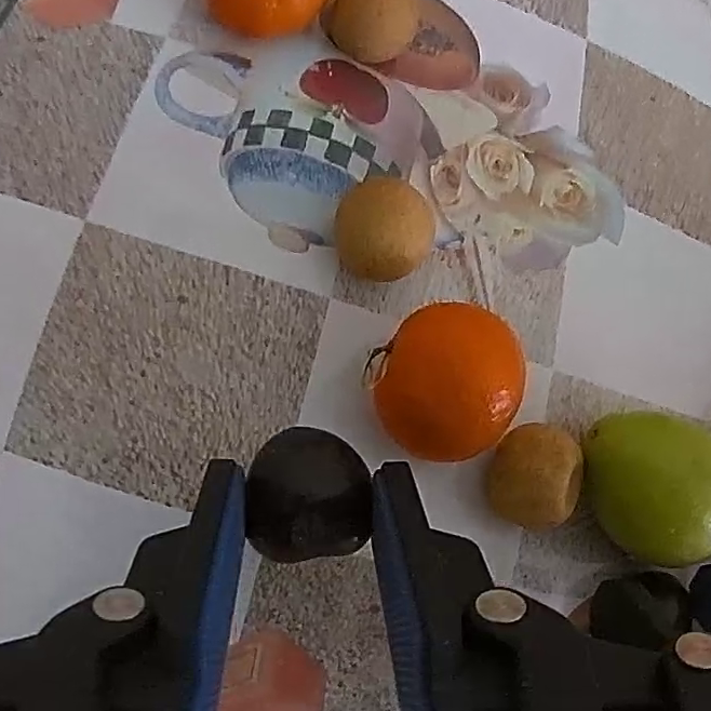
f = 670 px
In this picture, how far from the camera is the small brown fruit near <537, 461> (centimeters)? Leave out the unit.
14.8
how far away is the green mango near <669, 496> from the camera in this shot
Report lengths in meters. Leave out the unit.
0.140
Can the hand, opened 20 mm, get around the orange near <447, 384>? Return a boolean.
false
